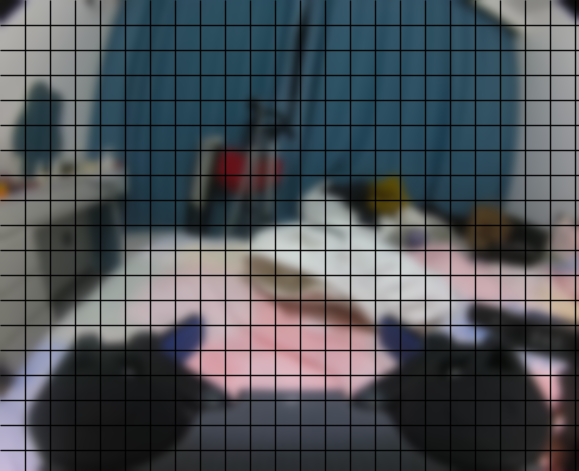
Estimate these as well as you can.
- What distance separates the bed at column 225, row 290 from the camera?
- 1.6ft
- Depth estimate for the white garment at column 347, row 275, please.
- 1.3ft
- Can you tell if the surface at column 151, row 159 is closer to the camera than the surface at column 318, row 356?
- no
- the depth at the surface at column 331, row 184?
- 5.3ft
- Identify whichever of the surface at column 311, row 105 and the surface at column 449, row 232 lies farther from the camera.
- the surface at column 311, row 105
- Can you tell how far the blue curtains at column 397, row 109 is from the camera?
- 5.1ft
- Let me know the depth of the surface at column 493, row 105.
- 4.6ft
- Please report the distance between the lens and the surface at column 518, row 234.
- 4.5ft
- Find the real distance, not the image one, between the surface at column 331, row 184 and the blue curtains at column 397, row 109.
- 2.4ft
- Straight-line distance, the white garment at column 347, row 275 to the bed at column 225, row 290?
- 0.7ft
